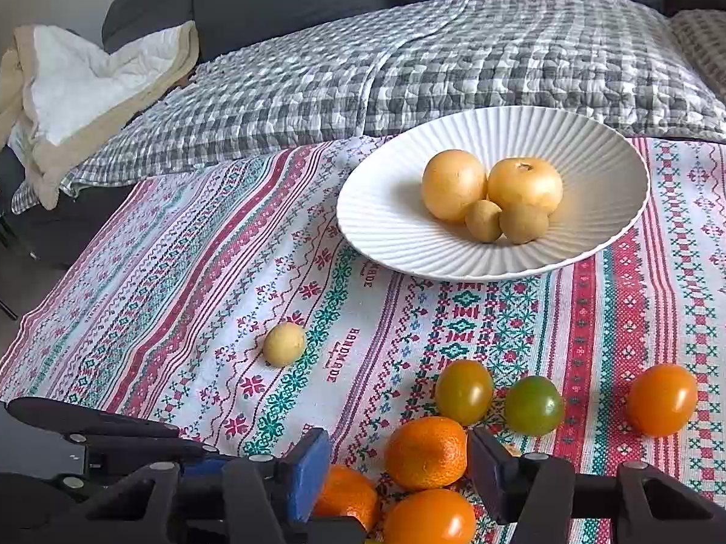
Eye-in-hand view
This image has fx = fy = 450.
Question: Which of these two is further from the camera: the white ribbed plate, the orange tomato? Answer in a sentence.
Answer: The white ribbed plate, it's more distant.

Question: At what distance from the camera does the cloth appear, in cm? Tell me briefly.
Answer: 20.9 centimetres or so.

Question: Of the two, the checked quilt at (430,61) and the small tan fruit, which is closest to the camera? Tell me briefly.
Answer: Closer: the small tan fruit

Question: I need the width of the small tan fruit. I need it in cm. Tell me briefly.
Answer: The small tan fruit: about 3.2 centimetres.

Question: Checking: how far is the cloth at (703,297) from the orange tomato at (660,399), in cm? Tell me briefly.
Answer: roughly 8.4 centimetres

